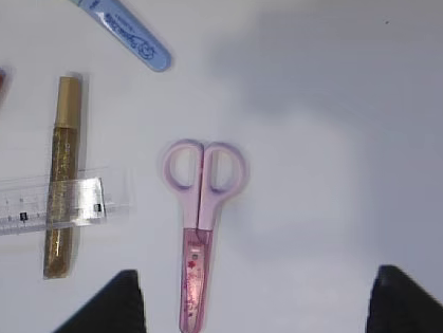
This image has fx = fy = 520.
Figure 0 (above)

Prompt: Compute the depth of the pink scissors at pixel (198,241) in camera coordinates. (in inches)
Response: 13

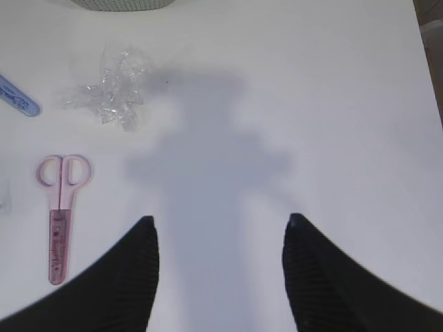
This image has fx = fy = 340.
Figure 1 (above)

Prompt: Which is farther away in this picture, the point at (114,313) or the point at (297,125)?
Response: point at (297,125)

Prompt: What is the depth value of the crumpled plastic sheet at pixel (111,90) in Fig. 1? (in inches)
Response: 15

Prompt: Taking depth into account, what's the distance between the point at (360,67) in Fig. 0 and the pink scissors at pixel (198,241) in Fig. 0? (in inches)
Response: 6

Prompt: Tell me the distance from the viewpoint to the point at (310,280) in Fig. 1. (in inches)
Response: 4

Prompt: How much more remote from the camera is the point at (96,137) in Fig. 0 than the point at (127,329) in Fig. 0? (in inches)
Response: 10

